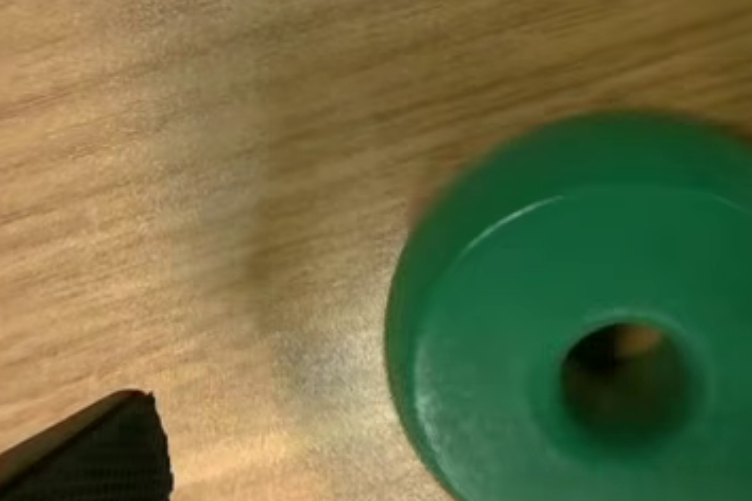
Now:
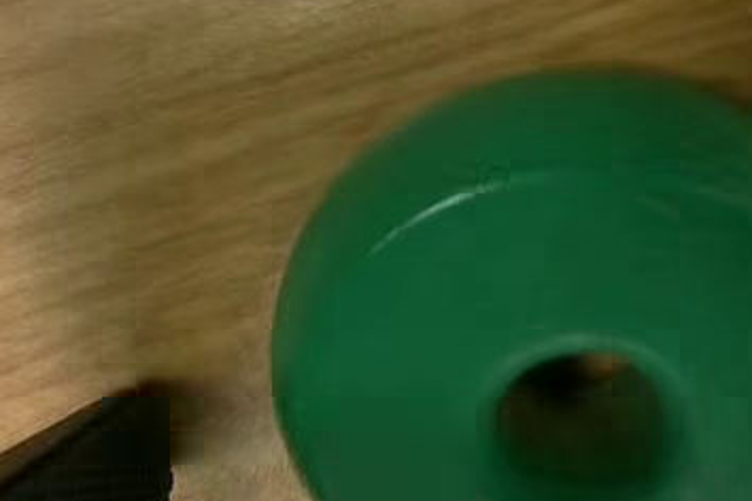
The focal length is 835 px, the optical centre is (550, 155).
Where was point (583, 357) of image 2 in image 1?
[624, 334]
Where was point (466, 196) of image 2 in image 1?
[541, 203]
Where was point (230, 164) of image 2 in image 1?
[349, 182]
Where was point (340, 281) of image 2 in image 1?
[449, 264]
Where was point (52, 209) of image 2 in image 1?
[206, 216]
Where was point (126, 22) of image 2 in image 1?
[279, 72]
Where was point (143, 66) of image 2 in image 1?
[289, 106]
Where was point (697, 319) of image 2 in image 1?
[713, 297]
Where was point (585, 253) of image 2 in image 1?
[631, 245]
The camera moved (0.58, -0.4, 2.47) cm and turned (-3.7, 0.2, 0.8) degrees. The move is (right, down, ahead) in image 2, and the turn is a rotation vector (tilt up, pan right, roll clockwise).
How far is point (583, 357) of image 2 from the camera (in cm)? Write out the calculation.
Match in image 1: (624, 334)
Lens distortion: small
Corrected for the turn = (624, 334) rotated by (3.7, -0.2, -0.8) degrees = (622, 277)
Parallax in y = 277 - 357 = -80 px
Pixels from centre = 277 - 155 = 122 px
Depth = (focal length × move down - pixels from centre × move ahead) / parallax = (835 × (-0.4) - 122 × 2.47) / (-80) = (-334 - 301.34) / (-80) = -635.34 / (-80) = 7.9 cm
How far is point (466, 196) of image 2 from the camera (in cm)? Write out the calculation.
Match in image 1: (541, 203)
Lens distortion: small
Corrected for the turn = (541, 203) rotated by (3.7, -0.2, -0.8) degrees = (538, 149)
Parallax in x = 538 - 466 = 72 px
Pixels from centre = 538 - 550 = -12 px
Depth = (focal length × move right - pixels from centre × move ahead) / parallax = (835 × 0.58 - (-12) × 2.47) / 72 = (484.3 - (-29.64)) / 72 = 513.94 / 72 = 7.1 cm
